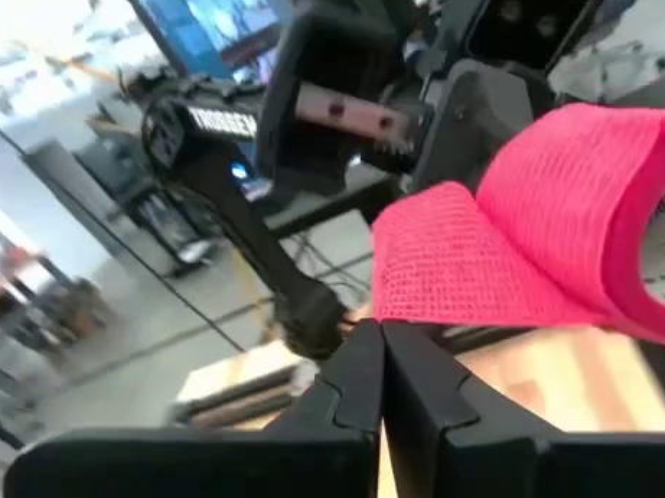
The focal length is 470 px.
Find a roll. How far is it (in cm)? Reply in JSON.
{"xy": [621, 231], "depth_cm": 8.7}
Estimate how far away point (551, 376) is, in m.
0.51
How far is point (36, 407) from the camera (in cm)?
399.6
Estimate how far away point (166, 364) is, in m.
3.29
